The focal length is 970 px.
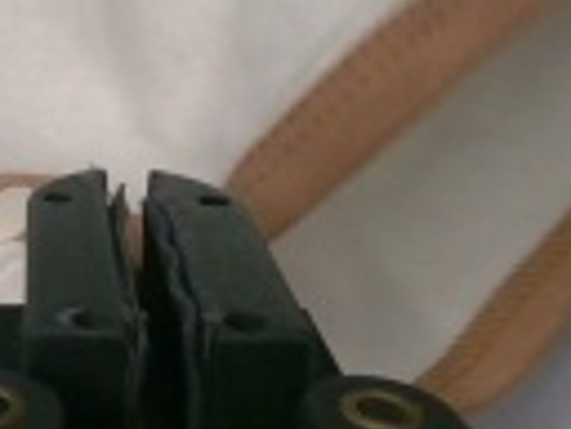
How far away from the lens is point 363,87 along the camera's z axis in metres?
0.13

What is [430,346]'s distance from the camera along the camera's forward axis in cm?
12.9

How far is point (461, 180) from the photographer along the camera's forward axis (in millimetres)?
137

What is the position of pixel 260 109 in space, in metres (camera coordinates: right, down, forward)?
(-0.003, -0.013, 0.124)

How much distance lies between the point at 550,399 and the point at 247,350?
0.275 ft

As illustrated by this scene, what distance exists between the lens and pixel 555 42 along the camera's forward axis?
151 millimetres

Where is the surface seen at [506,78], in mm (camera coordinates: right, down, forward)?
(29, -19, 145)

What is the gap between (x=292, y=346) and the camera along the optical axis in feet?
0.24

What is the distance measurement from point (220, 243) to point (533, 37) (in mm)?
77

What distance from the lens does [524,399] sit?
14.3cm

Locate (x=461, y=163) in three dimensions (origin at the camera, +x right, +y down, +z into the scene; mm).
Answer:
(22, -7, 138)

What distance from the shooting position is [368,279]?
131mm

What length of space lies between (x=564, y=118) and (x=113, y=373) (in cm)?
9.1

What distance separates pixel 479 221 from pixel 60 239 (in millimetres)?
66

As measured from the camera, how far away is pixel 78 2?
0.478 ft

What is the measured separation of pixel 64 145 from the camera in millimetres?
135
